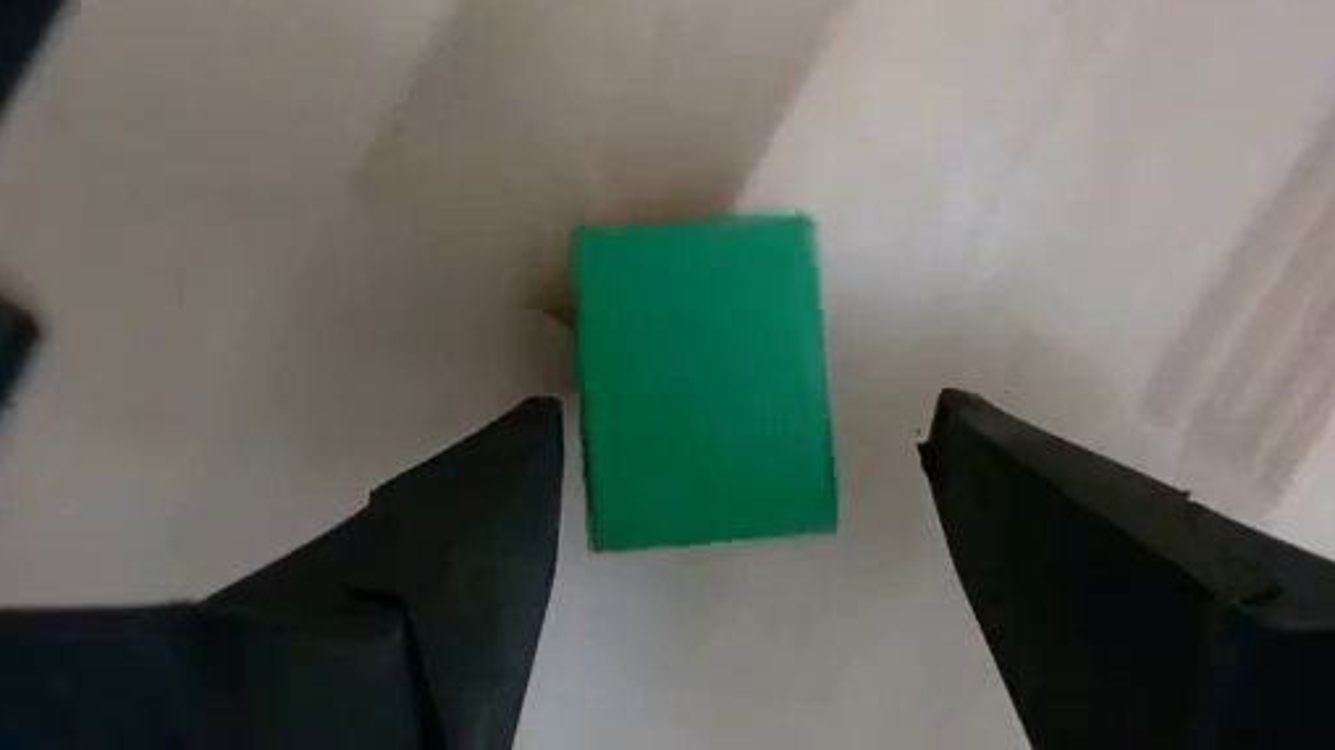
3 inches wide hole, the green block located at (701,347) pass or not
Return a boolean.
True

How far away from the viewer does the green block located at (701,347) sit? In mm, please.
95

